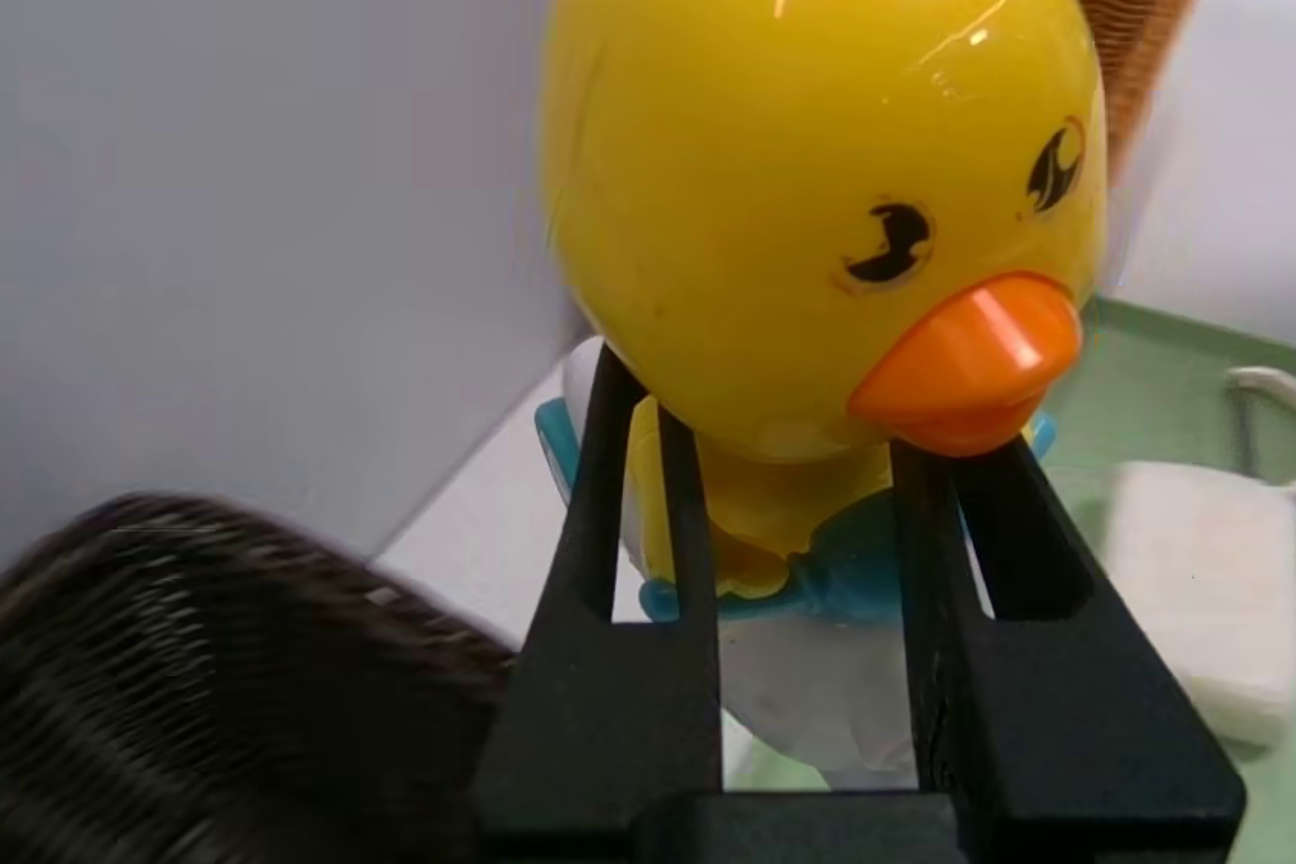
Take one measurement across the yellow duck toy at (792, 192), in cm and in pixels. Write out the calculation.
Real span ≈ 6.1 cm
Edge pixels: (557, 257), (1102, 107)
Span in the image = √((1102 - 557)² + (257 - 107)²) = 565 px
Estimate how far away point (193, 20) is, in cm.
26.3
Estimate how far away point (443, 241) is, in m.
0.366
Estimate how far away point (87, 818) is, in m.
0.268
